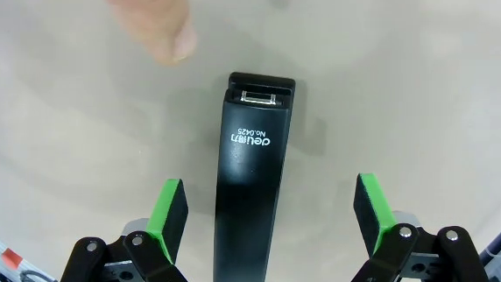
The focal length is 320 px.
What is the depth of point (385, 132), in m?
0.162
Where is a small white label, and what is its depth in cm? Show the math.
Position in the image: (246, 136)
Opposite edges: (231, 134), (269, 139)
Span in the image = √((269 - 231)² + (139 - 134)²) = 38 px
Real span ≈ 1.6 cm
Depth = focal length × real span / span in the image = 320 × 1.6 / 38 = 13.5 cm
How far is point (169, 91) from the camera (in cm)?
16.3
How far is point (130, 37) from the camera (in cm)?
15.2
